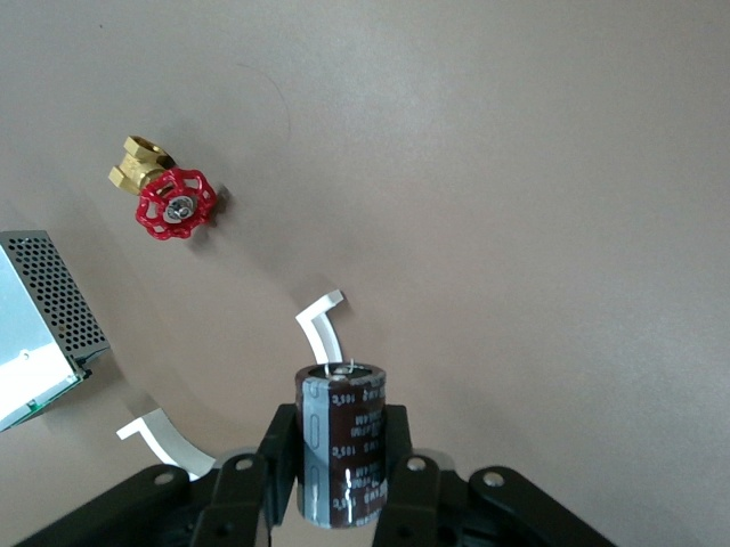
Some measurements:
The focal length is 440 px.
- Which is the closer of the two, the capacitor at pixel x=339, y=440 or the spot at x=216, y=336?
= capacitor at pixel x=339, y=440
- What's the depth of the spot at x=502, y=22 in this frame, in centimetres?
= 25.0
- What's the depth of the spot at x=559, y=482 in this frame, in centimetres?
= 27.3
- Depth reading at the spot at x=309, y=299, in centimetres?
= 29.9
- Would the spot at x=220, y=377 be farther from the viewpoint than the spot at x=568, y=446?
= yep
- What's the distance from my viewpoint to the spot at x=211, y=41, in centimetres?
= 29.4
